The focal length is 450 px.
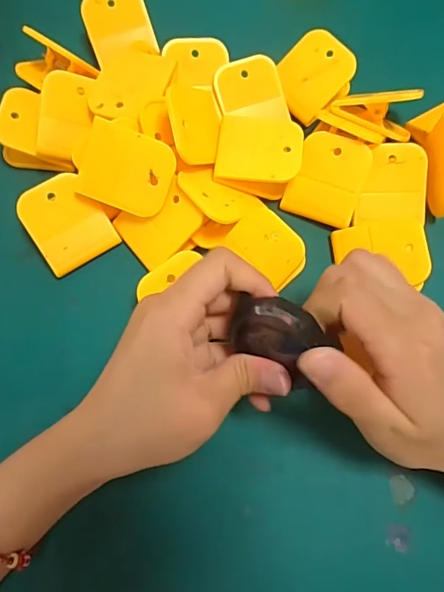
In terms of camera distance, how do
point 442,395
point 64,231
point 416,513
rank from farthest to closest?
point 64,231 → point 416,513 → point 442,395

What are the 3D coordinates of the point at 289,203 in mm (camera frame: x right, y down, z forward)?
(46, -63, 303)

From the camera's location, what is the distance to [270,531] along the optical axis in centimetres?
26.4

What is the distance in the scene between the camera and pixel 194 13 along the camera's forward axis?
0.44 metres

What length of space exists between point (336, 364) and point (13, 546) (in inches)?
6.70

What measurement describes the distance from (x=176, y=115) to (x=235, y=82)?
0.246ft

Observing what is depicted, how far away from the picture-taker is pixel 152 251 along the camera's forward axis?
29.3 cm

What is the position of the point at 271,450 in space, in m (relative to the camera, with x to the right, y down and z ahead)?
(0.029, 0.090, 0.262)

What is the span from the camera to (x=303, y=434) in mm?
259

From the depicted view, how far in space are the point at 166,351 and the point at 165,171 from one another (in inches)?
5.13

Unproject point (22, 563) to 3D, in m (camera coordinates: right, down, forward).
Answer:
(-0.091, 0.123, 0.205)

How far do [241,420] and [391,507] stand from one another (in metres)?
0.10

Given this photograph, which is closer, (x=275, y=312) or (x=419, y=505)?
(x=275, y=312)

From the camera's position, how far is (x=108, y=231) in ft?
0.98

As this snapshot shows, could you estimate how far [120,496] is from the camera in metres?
0.25

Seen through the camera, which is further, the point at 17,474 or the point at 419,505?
the point at 419,505

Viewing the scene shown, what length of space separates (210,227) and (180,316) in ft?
0.38

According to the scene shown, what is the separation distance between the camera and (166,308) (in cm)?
19.8

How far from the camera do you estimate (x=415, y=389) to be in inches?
7.39

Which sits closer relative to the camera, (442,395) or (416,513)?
(442,395)

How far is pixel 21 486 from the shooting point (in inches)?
7.88

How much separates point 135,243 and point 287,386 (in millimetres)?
148

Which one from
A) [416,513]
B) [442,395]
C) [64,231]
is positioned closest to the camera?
[442,395]
